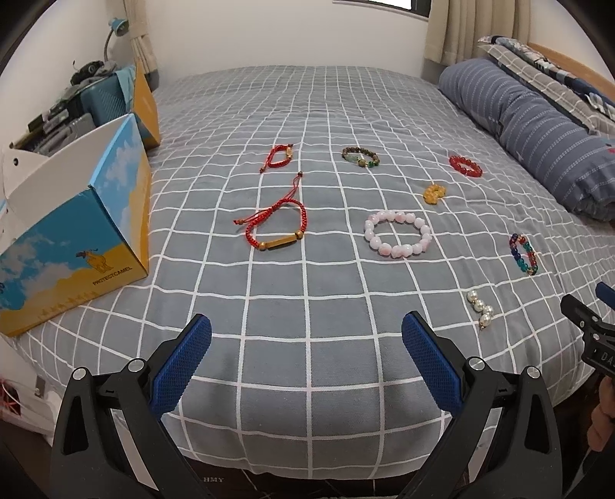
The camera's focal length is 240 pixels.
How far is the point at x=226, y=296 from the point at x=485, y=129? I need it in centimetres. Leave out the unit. 99.7
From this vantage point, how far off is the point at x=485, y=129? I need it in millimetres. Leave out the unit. 613
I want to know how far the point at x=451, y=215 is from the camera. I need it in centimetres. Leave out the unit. 26.3
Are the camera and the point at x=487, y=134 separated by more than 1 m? no
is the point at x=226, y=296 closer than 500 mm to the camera yes
